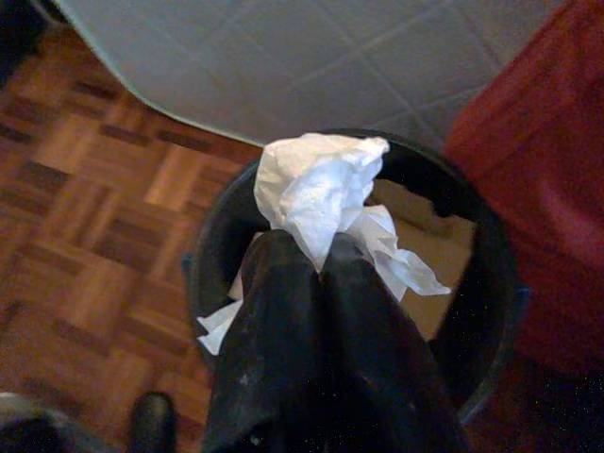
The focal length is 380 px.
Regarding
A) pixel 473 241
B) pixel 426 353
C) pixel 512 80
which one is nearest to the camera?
pixel 426 353

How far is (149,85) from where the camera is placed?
656 mm

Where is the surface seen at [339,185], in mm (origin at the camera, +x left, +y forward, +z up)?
(-8, 82, 8)

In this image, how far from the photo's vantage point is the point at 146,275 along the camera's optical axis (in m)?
0.65

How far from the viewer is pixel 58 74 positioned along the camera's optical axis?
827mm

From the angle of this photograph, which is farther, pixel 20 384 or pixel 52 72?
pixel 52 72

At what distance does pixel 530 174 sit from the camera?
0.25 m

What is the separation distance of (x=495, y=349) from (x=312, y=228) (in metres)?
0.28

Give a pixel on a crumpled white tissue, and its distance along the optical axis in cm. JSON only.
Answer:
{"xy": [322, 192], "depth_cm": 7.9}

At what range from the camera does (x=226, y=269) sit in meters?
0.40

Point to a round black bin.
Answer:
[490, 283]

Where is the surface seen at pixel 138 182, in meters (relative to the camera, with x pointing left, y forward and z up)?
(0.308, 0.717, 0.078)

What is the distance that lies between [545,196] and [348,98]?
11.15 inches

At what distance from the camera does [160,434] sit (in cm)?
55.0

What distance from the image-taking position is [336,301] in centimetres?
6.3

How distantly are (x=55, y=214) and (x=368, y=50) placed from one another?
65.8 centimetres

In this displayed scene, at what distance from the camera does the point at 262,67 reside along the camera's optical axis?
479 millimetres

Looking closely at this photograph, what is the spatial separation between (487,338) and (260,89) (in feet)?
1.35
